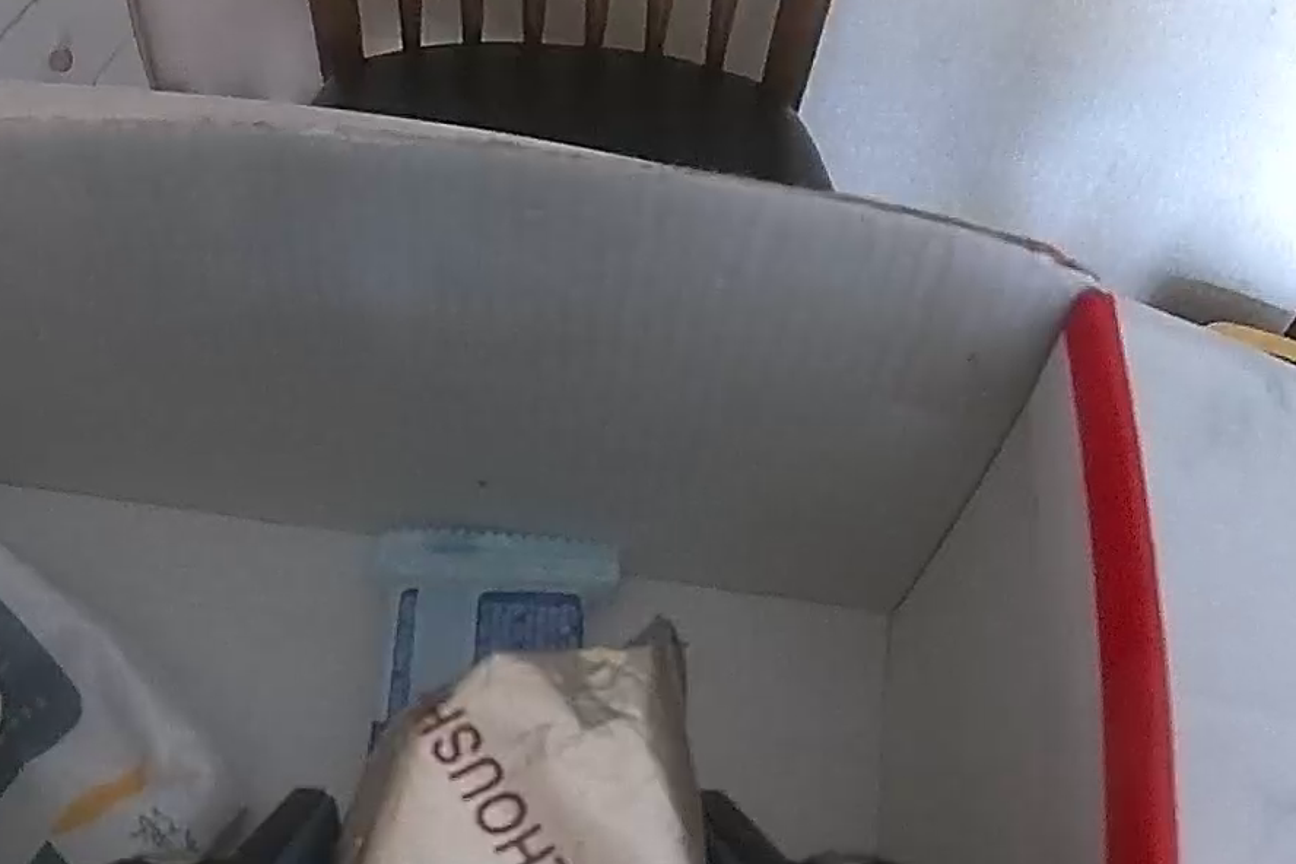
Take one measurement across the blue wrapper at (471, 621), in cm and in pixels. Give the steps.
True size ≈ 4.0 cm
Opposite edges: (386, 624), (586, 618)
Size in pixels = √((586 - 386)² + (624 - 618)²) = 200 px
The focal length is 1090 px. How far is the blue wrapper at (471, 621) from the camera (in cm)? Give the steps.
Depth = focal length × true size / size in pixels = 1090 × 4.0 / 200 = 21.8 cm
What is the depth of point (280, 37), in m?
1.005
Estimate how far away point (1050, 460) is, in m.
0.150
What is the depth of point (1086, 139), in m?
0.878
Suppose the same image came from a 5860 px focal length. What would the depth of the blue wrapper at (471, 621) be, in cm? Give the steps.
Depth = focal length × true size / size in pixels = 5860 × 4.0 / 200 = 117.2 cm
